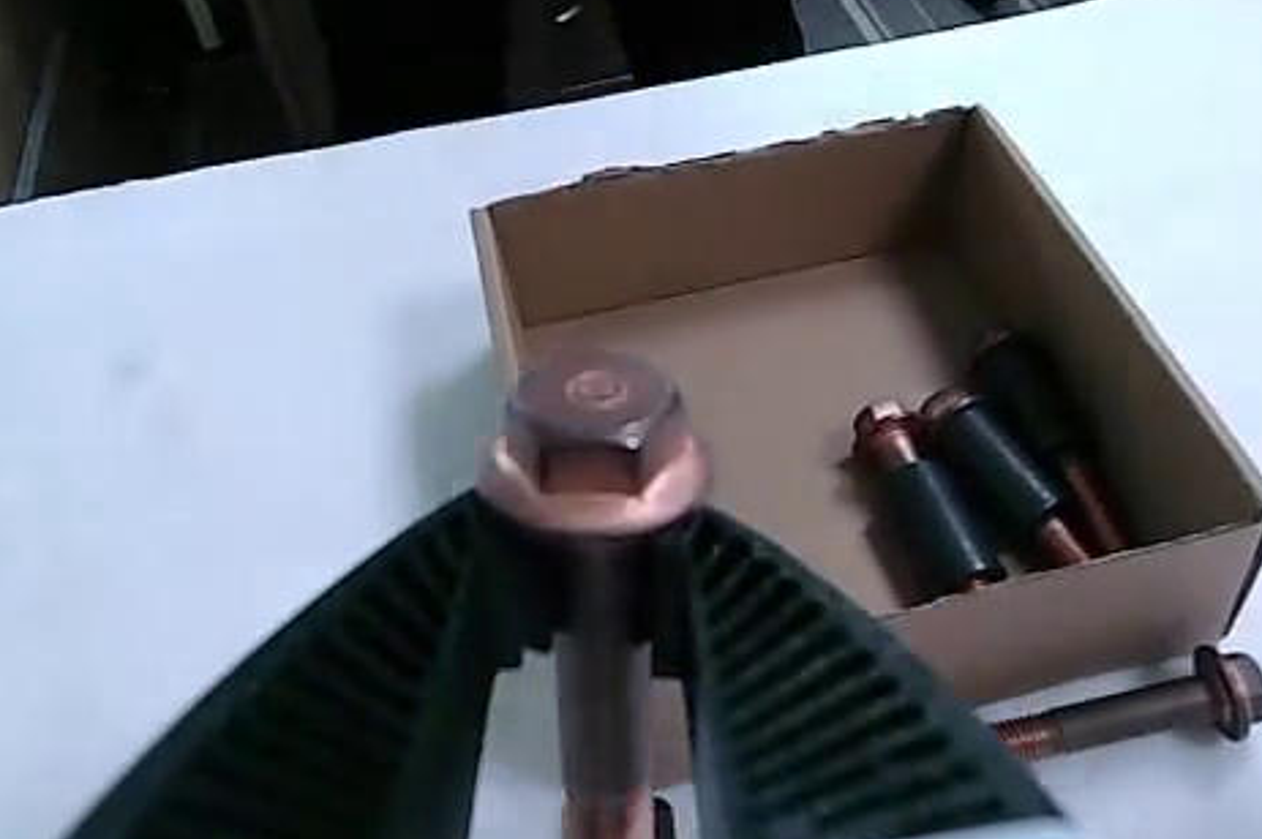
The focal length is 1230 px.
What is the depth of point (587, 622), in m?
0.12
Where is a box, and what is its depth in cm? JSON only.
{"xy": [802, 279], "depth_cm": 39.4}
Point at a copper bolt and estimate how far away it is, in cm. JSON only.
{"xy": [1227, 698], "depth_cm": 26.7}
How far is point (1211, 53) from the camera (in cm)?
46.8
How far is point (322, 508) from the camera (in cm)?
34.2
